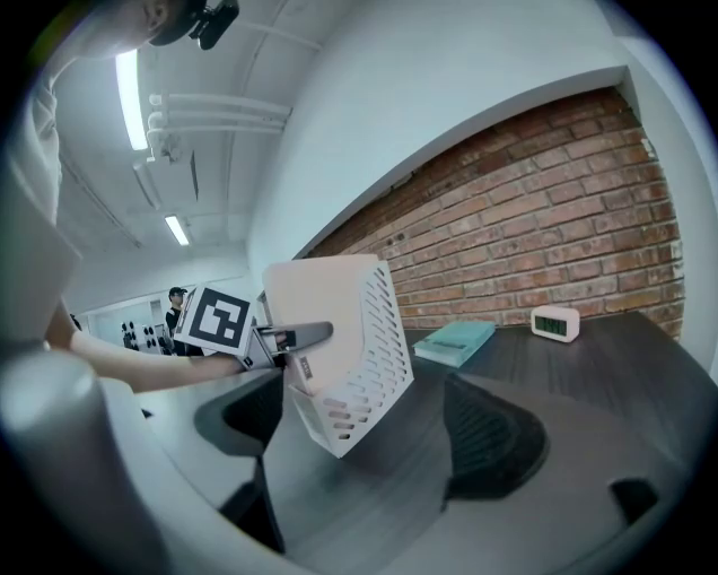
Distance of the file holder seen at column 362, row 337 from the lens?
a. 20.2 centimeters
b. 47.3 centimeters
c. 30.9 centimeters
Answer: c
I'm trying to tell which is farther from the camera, the spot at column 497, row 182 or the spot at column 431, row 244.
a. the spot at column 431, row 244
b. the spot at column 497, row 182
Answer: a
For my depth test, please say which of the spot at column 376, row 167 and the spot at column 209, row 215 is the farther object.
a. the spot at column 376, row 167
b. the spot at column 209, row 215
Answer: b
Given 680 centimeters, is the spot at column 236, row 218 nearer the camera than that?
a. No
b. Yes
Answer: b
What's the distance between the spot at column 391, row 301 and the file holder seen at column 362, row 337?
a. 1.8 centimeters
b. 3.4 centimeters
c. 11.9 centimeters
d. 6.3 centimeters
Answer: c
